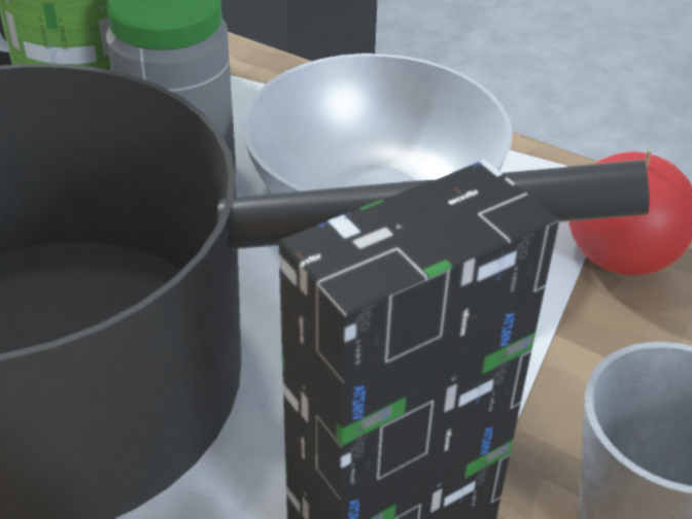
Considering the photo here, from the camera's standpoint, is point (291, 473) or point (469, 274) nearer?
point (469, 274)

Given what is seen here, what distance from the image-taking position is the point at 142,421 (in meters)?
0.407

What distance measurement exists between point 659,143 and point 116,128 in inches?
72.34

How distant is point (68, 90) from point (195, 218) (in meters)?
0.089

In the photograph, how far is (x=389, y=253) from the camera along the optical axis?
30.8 centimetres

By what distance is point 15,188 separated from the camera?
535 mm

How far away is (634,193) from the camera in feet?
1.271

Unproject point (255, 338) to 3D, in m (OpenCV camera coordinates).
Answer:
(-0.046, 0.041, 0.517)

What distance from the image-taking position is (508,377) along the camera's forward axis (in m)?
0.366

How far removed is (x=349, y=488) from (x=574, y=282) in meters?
0.249

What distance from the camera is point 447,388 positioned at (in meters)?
0.346

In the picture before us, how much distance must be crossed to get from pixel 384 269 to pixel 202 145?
19.5cm

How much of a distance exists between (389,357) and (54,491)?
172 millimetres

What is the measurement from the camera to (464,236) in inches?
12.40

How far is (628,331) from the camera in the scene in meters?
0.528

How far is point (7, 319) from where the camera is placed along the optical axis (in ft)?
1.698

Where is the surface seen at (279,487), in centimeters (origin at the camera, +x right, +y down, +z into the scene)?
(-3.0, 10.2, 44.9)

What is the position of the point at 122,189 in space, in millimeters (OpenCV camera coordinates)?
(-119, -37, 535)

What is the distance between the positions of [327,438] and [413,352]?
44 mm
